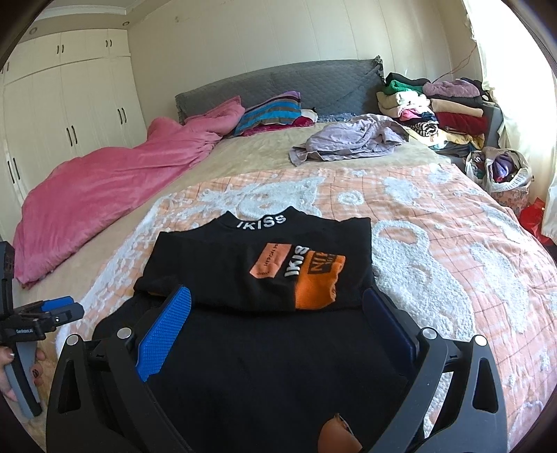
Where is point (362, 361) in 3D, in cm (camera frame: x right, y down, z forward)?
(7.8, 12.0, 15.5)

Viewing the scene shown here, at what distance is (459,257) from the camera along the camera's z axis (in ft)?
0.770

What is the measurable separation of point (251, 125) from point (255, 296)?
164.5 centimetres

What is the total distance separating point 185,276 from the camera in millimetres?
287

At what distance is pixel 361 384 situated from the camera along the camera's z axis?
0.455 feet

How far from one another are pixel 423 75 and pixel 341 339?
8.439 feet

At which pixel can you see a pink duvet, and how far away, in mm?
(104, 181), 595 mm

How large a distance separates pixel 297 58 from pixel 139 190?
194.5 cm

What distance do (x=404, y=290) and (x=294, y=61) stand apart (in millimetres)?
2260

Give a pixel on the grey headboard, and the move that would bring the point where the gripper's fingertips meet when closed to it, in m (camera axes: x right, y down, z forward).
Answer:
(279, 84), offset (0.018, -1.381, 1.531)

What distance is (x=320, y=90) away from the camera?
160.6 cm

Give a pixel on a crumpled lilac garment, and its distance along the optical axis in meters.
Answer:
(352, 139), 0.727 meters

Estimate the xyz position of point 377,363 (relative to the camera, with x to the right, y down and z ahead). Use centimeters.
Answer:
(9.0, 12.1, 14.9)

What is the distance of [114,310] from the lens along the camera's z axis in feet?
0.873

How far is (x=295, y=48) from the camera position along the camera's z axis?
1571 millimetres

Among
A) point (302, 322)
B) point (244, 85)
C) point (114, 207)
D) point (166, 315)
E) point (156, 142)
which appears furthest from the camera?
point (244, 85)

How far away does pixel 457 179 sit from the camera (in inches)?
17.10

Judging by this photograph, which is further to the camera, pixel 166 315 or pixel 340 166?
pixel 340 166

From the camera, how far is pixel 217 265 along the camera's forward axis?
305mm

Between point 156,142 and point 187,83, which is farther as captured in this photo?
point 187,83
